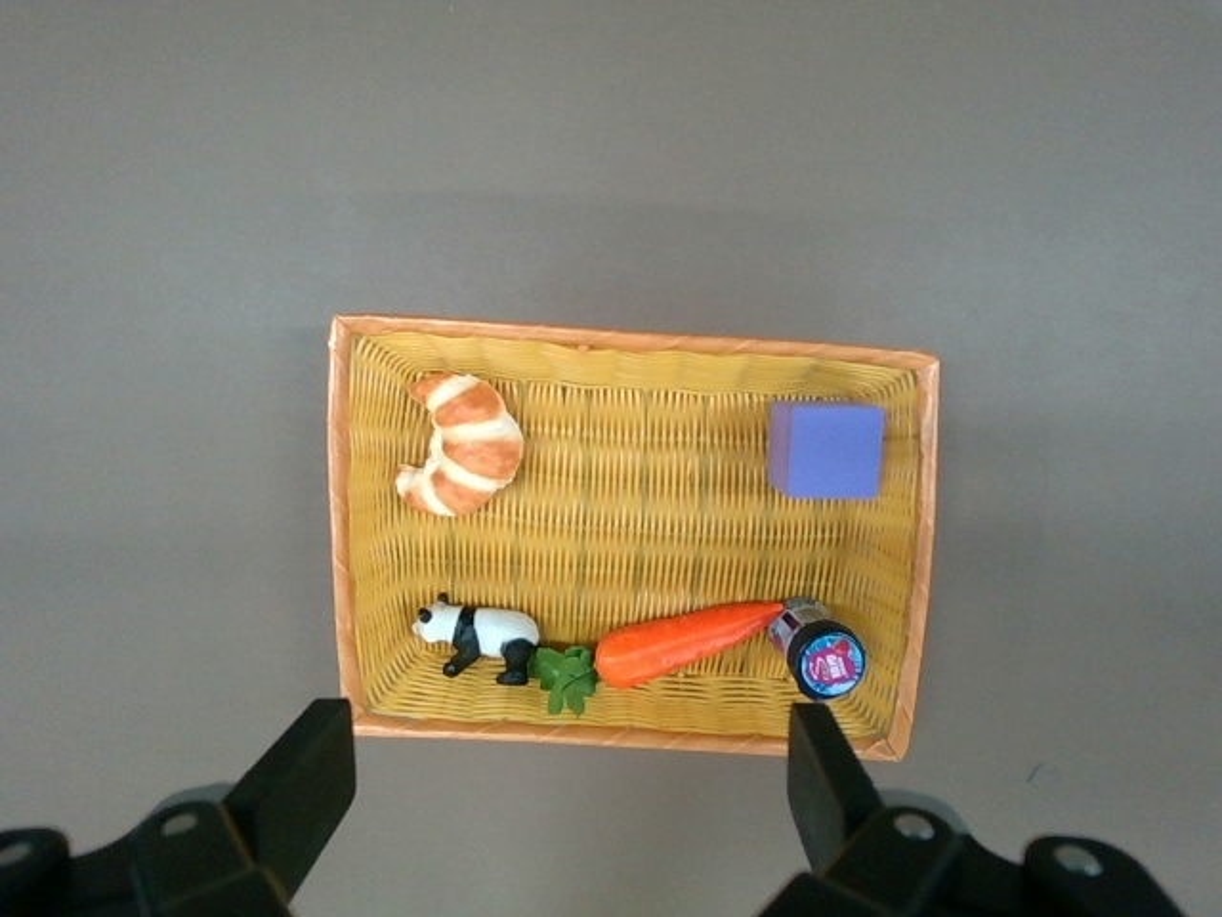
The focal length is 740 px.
Filling the blank in 'the croissant is to the ___ of the purple cube near 825,444', which word makes it false, left or right?
Options: right | left
right
Suppose the small bottle near 825,654 stays put and the croissant gets nudged away from it. Seen from the camera, does the croissant slide left or right?
Options: left | right
left
A person facing toward the camera: which side of the purple cube near 825,444 is the toy carrot on for them, left or right?
Options: left | right
right
